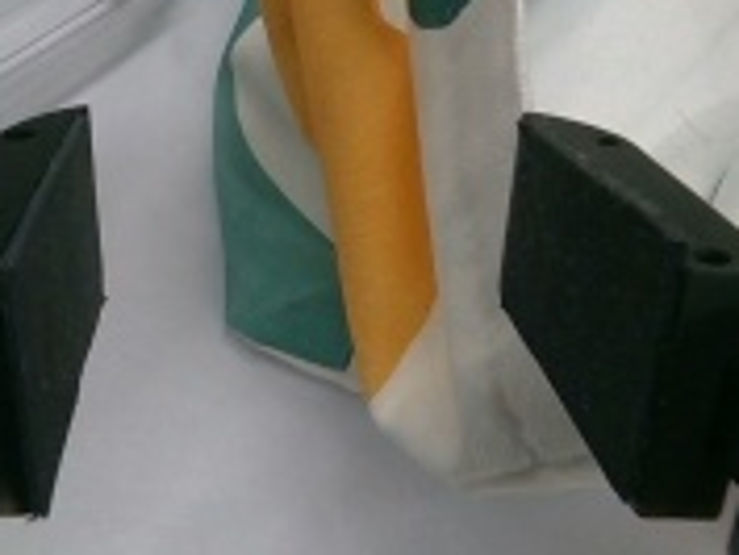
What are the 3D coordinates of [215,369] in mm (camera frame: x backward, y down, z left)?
(-231, 23, 40)

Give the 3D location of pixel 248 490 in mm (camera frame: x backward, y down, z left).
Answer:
(-221, 51, 30)

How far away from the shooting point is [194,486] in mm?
217

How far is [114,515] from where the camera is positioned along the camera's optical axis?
0.21 m

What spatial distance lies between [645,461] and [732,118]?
249 millimetres

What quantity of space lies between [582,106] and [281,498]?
6.26 inches

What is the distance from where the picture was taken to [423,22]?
6.11 inches

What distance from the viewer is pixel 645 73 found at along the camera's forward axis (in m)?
0.31

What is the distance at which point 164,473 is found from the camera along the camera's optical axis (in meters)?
0.22

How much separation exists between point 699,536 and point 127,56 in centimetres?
20.4

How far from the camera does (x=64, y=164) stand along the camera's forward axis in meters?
0.10

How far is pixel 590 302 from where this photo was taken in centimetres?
9.8

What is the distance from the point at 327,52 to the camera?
0.603ft

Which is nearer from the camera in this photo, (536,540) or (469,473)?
(469,473)

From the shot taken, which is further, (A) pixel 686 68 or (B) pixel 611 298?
(A) pixel 686 68

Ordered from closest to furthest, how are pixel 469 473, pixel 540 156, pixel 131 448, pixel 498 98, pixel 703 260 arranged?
pixel 703 260, pixel 540 156, pixel 498 98, pixel 469 473, pixel 131 448

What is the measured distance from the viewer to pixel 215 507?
21.7 cm

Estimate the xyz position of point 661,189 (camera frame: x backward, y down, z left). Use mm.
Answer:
(-93, -9, -28)

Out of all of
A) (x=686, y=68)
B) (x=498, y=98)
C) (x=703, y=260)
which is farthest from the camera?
(x=686, y=68)

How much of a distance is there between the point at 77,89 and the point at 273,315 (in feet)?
0.30

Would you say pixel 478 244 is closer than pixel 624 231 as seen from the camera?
No

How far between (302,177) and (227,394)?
5.8 centimetres

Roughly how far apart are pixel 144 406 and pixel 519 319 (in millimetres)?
132
